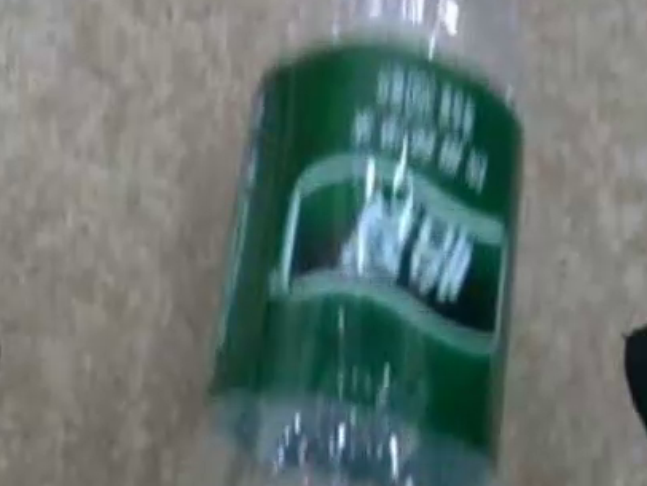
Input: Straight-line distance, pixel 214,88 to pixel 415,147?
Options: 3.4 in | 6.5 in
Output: 3.4 in
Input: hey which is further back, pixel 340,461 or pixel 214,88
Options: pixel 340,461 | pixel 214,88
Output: pixel 214,88
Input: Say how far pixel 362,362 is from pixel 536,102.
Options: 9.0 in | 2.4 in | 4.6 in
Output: 4.6 in
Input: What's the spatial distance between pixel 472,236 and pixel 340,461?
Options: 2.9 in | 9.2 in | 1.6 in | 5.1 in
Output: 1.6 in
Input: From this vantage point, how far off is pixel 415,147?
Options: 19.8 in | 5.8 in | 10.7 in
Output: 5.8 in
